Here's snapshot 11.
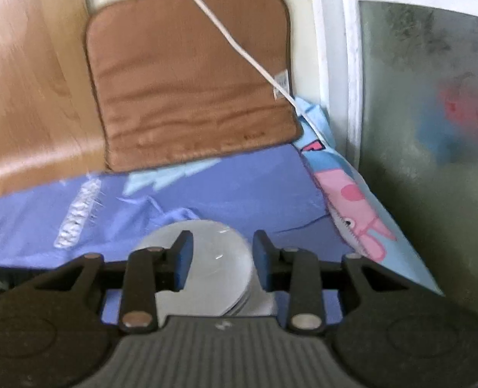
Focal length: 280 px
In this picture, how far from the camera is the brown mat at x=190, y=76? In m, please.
The estimated depth of the brown mat at x=190, y=76 from the camera is 0.475 m.
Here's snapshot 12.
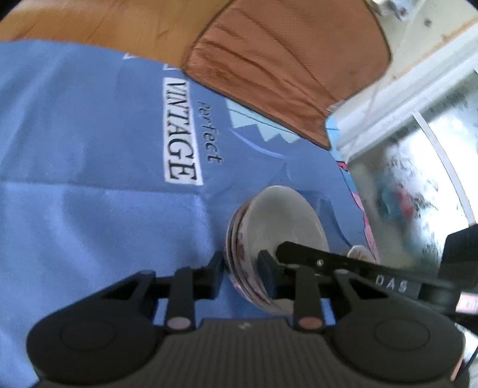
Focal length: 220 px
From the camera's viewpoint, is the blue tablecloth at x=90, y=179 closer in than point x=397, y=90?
Yes.
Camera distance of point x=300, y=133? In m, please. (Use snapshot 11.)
Measured from the camera, point x=300, y=133 is 0.490 m away.
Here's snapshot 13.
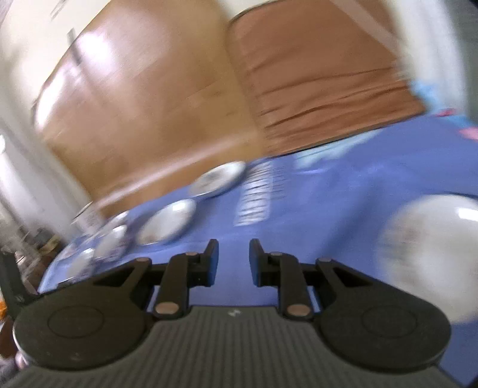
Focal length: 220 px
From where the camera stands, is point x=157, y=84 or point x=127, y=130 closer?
Of point x=157, y=84 and point x=127, y=130, the one in front from the camera's view is point x=157, y=84.
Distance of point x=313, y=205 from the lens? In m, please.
The estimated depth of point x=313, y=205 from the camera is 0.268 m.
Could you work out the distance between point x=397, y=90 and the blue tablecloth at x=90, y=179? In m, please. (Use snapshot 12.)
The distance of point x=397, y=90 from the blue tablecloth at x=90, y=179 is about 0.651 m.
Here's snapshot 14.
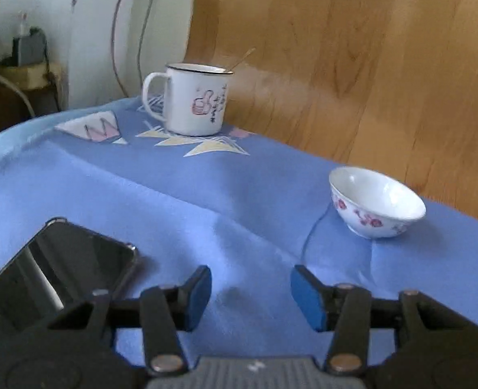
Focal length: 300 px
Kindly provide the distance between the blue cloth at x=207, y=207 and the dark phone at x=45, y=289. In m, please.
The vector from the blue cloth at x=207, y=207 to the dark phone at x=45, y=289 has a length of 0.135 m.
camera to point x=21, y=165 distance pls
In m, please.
The distance between the lens and point x=21, y=165 is 0.227 m.
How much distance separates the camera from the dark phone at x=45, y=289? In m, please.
The distance from the camera to the dark phone at x=45, y=289 is 0.133 m.
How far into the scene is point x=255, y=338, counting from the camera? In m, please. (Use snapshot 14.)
Point x=255, y=338 is at a depth of 0.143 m.
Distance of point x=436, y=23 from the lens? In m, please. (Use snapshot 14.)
From the lens, point x=436, y=23 is about 0.303 m away.
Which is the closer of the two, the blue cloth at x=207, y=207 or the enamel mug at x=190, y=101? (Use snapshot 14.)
Between the blue cloth at x=207, y=207 and the enamel mug at x=190, y=101, the lens is nearest to the blue cloth.
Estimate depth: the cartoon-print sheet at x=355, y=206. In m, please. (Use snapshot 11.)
From the look of it, the cartoon-print sheet at x=355, y=206 is 0.314 m from the camera.
